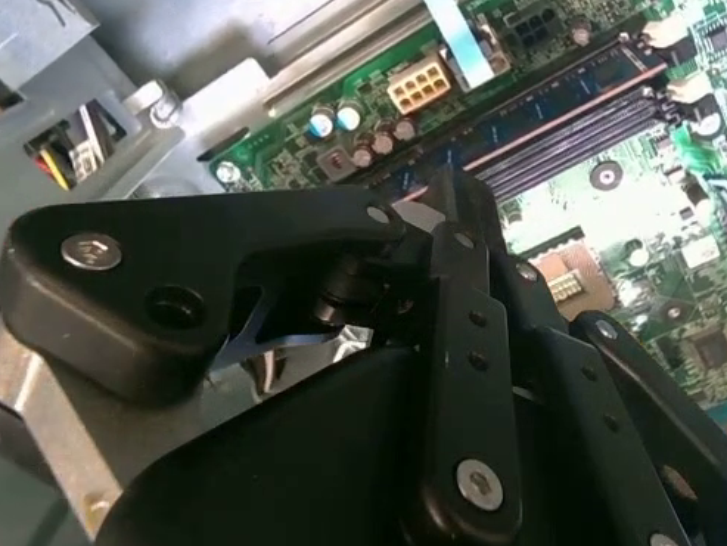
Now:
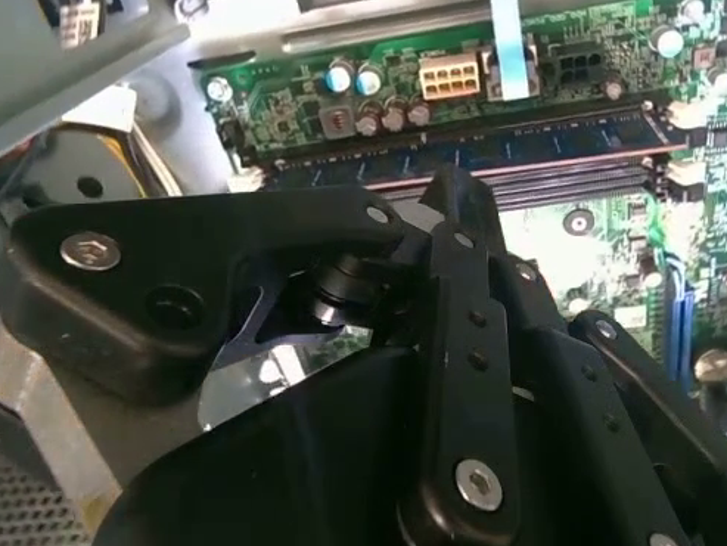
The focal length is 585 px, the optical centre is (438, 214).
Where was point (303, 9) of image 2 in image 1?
[270, 74]
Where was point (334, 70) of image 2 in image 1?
[314, 118]
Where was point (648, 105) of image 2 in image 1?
[624, 37]
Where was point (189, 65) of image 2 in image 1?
[199, 160]
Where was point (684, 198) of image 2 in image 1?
[698, 115]
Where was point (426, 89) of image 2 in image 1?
[401, 104]
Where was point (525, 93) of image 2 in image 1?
[491, 73]
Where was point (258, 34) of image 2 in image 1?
[243, 111]
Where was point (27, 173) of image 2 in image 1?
hidden
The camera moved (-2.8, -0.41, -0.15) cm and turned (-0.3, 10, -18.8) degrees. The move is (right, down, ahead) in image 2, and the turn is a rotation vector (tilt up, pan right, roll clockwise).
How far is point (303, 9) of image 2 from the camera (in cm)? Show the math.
In image 1: (270, 74)
Lens distortion: small
Corrected for the turn = (270, 74) rotated by (0.3, -10, 18.8) degrees = (214, -5)
Disparity in x = 214 - 303 = -89 px
Pixels from centre = 214 - 438 = -224 px
Depth = (focal length * move right - pixels from centre * move ahead) / disparity = (585 * (-2.8) - (-224) * (-0.15)) / (-89) = (-1638 - 33.6) / (-89) = -1671.6 / (-89) = 18.8 cm
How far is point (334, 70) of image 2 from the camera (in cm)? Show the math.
In image 1: (314, 118)
Lens distortion: small
Corrected for the turn = (314, 118) rotated by (0.3, -10, 18.8) degrees = (245, 56)
Disparity in x = 245 - 334 = -89 px
Pixels from centre = 245 - 438 = -193 px
Depth = (focal length * move right - pixels from centre * move ahead) / disparity = (585 * (-2.8) - (-193) * (-0.15)) / (-89) = (-1638 - 28.95) / (-89) = -1666.95 / (-89) = 18.7 cm
